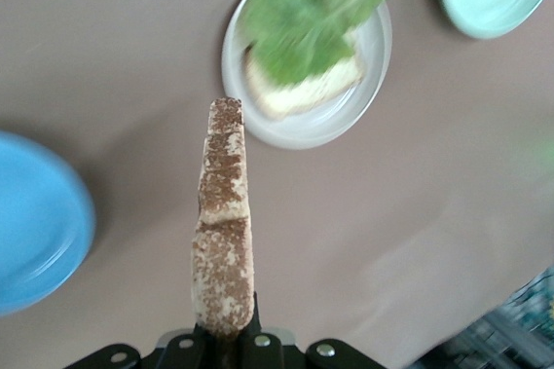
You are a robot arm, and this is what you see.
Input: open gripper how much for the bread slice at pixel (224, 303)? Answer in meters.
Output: Roughly 0.017 m.
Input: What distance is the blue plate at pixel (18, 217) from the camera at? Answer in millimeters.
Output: Roughly 382 mm.
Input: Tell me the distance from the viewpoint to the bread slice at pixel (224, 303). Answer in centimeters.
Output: Roughly 11.7 cm.
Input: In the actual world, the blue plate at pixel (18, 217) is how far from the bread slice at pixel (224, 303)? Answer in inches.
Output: Roughly 13.9 in.
